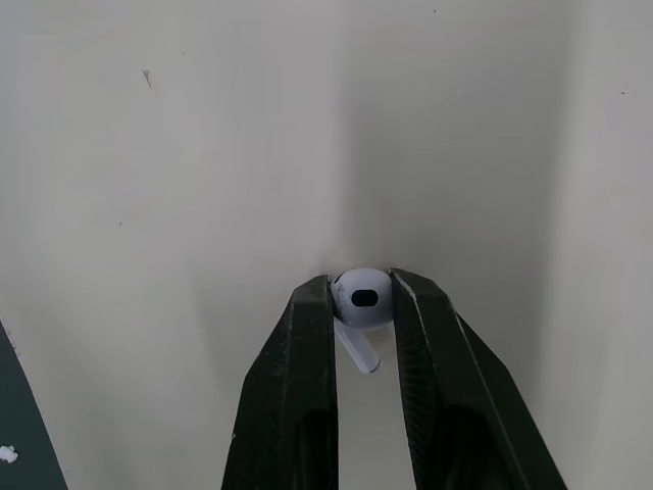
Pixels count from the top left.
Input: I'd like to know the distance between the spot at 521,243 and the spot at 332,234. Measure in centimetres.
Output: ~4.7 centimeters
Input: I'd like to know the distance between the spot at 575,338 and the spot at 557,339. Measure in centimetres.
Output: ~0.5 centimeters
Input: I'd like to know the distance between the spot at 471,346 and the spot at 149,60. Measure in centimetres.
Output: ~9.0 centimeters
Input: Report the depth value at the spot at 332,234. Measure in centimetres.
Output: ~9.9 centimeters
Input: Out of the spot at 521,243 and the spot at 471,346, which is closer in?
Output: The spot at 471,346
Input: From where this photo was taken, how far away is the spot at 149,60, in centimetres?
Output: ~8.8 centimeters
